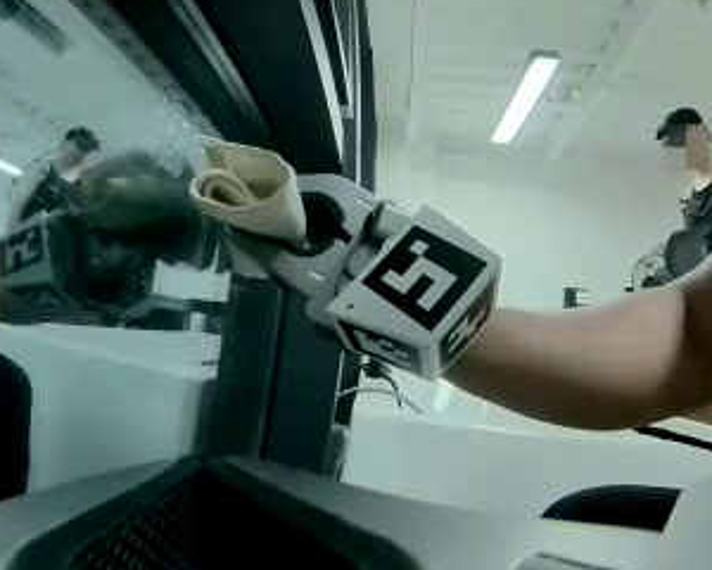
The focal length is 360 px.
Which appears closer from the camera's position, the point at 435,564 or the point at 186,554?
the point at 435,564

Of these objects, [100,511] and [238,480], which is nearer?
[100,511]

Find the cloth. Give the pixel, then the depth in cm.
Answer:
[245, 188], 21.1 cm

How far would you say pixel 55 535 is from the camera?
0.043 meters

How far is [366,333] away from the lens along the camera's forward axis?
0.211 m

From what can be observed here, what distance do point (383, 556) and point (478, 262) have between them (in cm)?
16.3

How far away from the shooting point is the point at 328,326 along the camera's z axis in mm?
235

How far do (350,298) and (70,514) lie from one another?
0.174 metres

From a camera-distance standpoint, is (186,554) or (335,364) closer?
(186,554)

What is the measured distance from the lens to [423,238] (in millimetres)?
215

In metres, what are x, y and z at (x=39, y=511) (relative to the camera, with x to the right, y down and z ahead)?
(-0.062, 0.051, 0.048)

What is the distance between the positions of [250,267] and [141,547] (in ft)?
0.823

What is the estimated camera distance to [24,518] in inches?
1.72

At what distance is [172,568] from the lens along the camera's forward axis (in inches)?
3.02

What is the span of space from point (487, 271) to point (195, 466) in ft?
0.545

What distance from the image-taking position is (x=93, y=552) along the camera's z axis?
46 mm

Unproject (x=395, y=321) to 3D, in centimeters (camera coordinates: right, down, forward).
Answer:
(2.1, 1.9, 19.9)

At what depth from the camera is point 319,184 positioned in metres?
0.268
